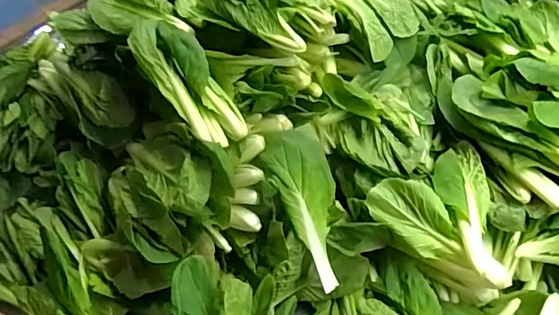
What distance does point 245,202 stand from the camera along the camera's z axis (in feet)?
1.63

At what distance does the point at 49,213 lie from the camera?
0.60 metres

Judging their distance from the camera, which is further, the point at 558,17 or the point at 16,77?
the point at 16,77

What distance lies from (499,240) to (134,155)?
40.0cm

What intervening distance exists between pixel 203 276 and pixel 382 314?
0.607 ft

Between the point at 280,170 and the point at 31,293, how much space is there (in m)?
0.28

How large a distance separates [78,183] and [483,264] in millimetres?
444

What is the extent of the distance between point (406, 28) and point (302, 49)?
119mm

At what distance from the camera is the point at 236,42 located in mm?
579

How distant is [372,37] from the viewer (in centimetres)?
53.8

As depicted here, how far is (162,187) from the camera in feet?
1.62

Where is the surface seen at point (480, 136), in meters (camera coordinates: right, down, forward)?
(0.198, -0.020, 0.482)

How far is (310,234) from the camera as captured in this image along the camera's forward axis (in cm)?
46.8

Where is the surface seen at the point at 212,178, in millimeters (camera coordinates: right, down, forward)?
(-63, 20, 463)

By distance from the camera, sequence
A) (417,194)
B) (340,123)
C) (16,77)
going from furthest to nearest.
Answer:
1. (16,77)
2. (340,123)
3. (417,194)

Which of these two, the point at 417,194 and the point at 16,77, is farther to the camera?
the point at 16,77

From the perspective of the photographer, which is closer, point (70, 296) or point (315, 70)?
point (70, 296)

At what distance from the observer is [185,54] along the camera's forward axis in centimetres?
49.1

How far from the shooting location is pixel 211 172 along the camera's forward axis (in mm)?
465

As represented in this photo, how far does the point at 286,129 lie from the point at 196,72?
10.8 cm

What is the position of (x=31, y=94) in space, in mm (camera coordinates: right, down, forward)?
(-343, -87, 675)

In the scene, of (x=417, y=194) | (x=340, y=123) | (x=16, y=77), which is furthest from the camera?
(x=16, y=77)

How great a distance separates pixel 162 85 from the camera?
1.608ft
